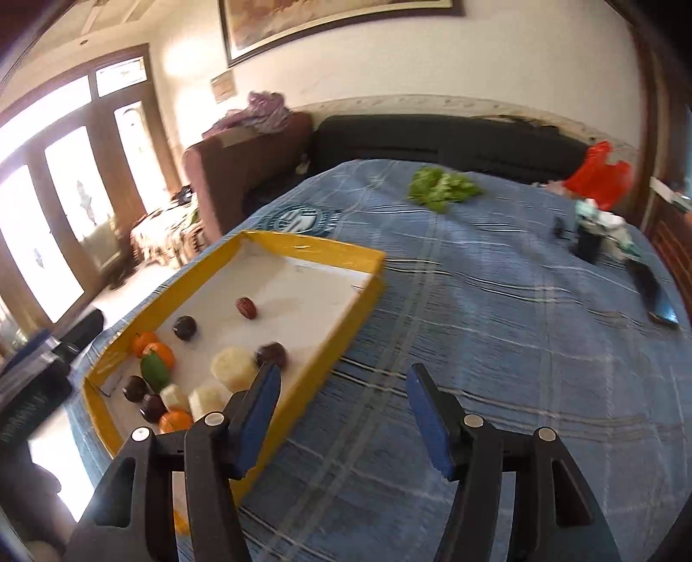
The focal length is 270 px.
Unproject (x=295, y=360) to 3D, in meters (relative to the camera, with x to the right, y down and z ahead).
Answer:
(-0.042, 0.057, 0.235)

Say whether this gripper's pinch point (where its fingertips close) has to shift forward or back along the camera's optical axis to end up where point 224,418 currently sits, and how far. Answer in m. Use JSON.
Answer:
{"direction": "back", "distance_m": 0.057}

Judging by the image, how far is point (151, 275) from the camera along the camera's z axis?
195.8cm

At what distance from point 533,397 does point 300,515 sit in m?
0.204

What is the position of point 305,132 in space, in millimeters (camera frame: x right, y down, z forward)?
(-244, -1125, 1539)

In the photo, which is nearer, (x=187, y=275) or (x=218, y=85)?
(x=187, y=275)

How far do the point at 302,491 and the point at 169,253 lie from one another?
2104mm

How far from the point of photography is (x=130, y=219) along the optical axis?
219.2 centimetres

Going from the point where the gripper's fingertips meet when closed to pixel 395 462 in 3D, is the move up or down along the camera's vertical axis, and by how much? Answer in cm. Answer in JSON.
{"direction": "down", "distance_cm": 7.9}

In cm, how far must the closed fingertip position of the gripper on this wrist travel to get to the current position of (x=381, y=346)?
11.4

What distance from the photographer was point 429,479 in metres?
0.144

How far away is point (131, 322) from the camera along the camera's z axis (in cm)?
24.1

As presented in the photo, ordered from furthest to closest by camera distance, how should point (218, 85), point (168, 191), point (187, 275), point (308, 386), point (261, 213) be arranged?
1. point (168, 191)
2. point (218, 85)
3. point (261, 213)
4. point (187, 275)
5. point (308, 386)

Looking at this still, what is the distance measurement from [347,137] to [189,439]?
1.715 metres

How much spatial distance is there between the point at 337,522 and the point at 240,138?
1.545 m

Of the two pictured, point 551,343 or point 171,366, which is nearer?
point 551,343

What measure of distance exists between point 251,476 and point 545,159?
163.6 centimetres

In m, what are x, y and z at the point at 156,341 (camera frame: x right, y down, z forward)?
(-0.213, 0.050, 0.249)

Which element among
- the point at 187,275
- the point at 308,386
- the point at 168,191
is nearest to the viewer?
the point at 308,386

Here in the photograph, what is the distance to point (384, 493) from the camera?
0.142m

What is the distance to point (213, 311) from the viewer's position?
296 mm

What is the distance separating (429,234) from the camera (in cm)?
36.0

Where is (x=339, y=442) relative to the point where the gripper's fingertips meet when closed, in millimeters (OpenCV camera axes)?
(-3, 70, 47)

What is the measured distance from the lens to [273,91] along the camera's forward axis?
1582 mm

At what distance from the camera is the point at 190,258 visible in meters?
1.590

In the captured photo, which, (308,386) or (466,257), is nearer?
(308,386)

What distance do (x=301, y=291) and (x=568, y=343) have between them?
305mm
